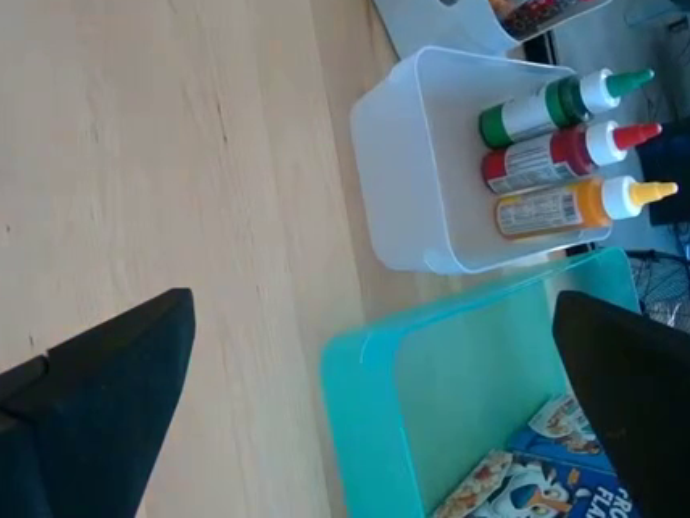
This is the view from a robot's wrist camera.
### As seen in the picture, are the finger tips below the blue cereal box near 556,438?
No.

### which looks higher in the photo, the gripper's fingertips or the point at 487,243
In the photo, the point at 487,243 appears higher than the gripper's fingertips.

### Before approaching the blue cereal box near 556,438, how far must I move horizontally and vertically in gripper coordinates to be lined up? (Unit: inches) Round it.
The sideways and vertical offset from the gripper's axis to the blue cereal box near 556,438 is 6 inches right and 8 inches down.

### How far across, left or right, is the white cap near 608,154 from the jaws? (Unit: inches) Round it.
Measured sideways from the fingers, the position of the white cap near 608,154 is 7 inches right.

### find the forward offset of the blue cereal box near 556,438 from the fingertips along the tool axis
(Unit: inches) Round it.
To be level with the blue cereal box near 556,438, the gripper must still advance 7 inches.

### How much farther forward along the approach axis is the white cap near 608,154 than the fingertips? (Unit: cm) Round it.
For the fingertips to be even with the white cap near 608,154, the arm must advance 24 centimeters.

